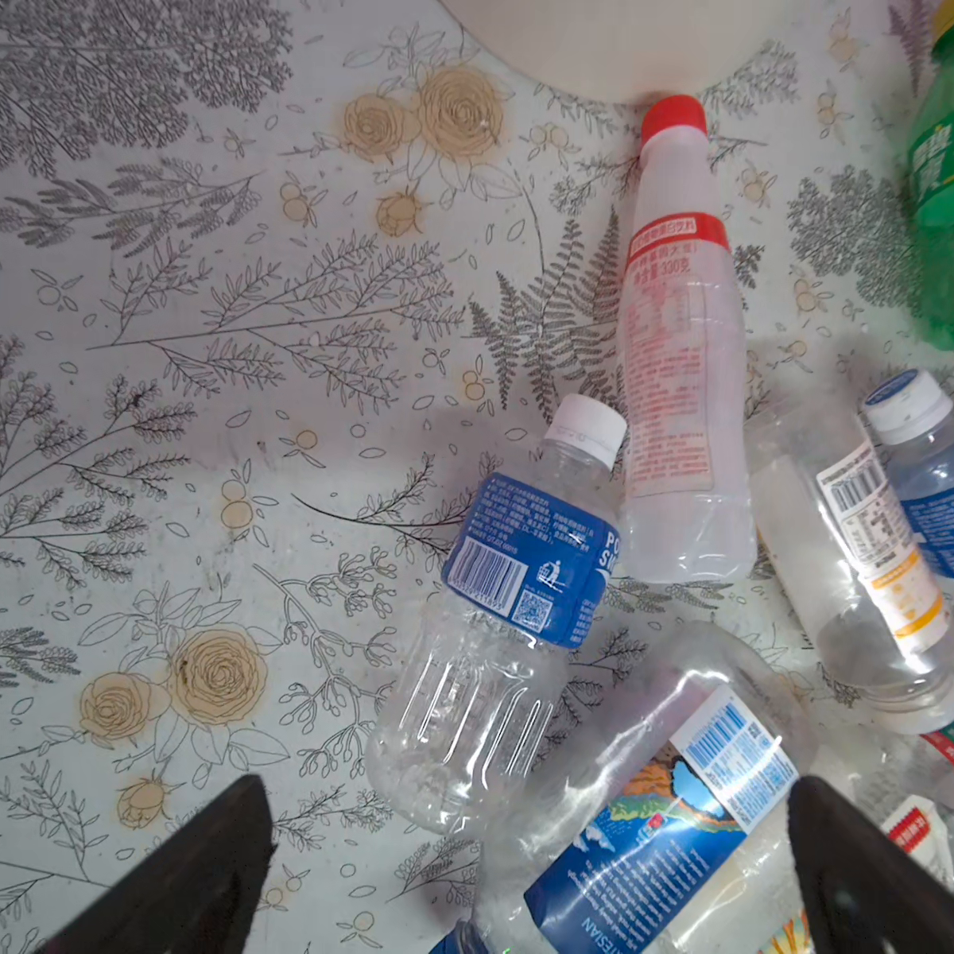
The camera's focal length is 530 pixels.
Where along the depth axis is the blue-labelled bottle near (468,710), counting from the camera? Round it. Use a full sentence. The distance between the lens and the blue-labelled bottle near (468,710) is 20cm.
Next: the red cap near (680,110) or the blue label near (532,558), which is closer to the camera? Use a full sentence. Between the red cap near (680,110) and the blue label near (532,558), the one more in the foreground is the blue label.
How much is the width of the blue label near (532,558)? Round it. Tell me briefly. The blue label near (532,558) is approximately 6cm in width.
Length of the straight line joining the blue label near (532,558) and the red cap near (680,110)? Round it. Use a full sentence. distance from the blue label near (532,558) to the red cap near (680,110) is roughly 20cm
